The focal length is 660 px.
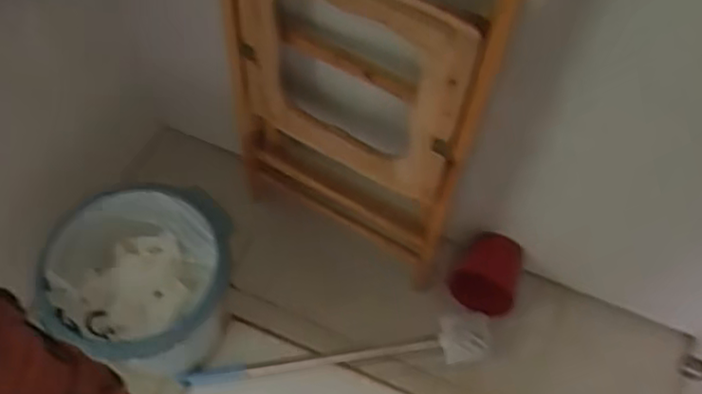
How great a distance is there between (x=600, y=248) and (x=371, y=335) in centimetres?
45.4

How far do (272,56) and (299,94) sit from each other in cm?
7.4

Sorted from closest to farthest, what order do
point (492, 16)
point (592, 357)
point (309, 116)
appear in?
point (492, 16)
point (309, 116)
point (592, 357)

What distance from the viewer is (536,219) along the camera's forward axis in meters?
1.17

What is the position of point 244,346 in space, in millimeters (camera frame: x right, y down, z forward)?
(-195, 274, 1206)

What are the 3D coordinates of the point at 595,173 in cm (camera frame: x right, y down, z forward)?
(40.3, -3.8, 108.5)

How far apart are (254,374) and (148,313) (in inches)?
8.94

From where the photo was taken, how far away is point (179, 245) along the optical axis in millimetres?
1091

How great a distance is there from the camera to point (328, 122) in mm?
1046

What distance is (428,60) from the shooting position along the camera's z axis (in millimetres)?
814

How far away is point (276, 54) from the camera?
994mm

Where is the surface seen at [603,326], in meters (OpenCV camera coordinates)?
(0.454, 0.233, 1.184)

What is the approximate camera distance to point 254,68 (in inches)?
40.44

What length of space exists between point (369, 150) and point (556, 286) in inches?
18.68

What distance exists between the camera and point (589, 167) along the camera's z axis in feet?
3.54

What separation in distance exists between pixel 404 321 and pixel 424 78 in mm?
563

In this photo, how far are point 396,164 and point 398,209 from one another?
111 millimetres

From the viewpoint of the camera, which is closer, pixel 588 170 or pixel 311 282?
pixel 588 170

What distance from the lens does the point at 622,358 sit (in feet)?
3.77

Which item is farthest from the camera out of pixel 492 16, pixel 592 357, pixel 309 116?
pixel 592 357

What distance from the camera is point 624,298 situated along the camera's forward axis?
1.23 meters

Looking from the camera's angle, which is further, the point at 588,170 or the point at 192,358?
the point at 192,358

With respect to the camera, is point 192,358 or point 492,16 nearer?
point 492,16
